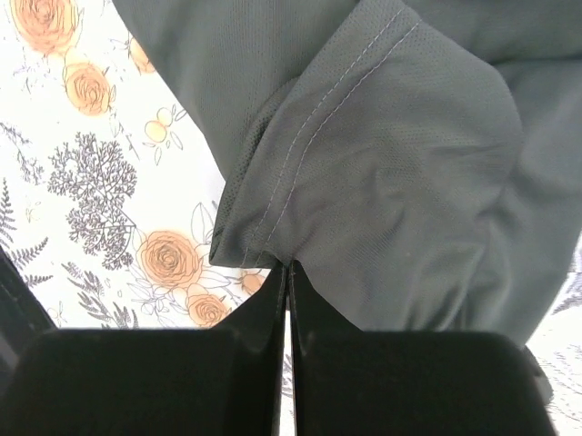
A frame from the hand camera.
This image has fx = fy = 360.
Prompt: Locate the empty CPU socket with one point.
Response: No empty CPU socket in view, so I can't say.

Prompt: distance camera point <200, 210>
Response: 20.7 cm

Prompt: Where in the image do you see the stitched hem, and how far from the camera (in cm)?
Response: <300, 155>, 14.6 cm

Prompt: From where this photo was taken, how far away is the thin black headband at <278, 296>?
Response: I don't see any thin black headband in this image.

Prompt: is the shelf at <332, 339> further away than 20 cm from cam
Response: I can't tell, because I don't see any shelf.

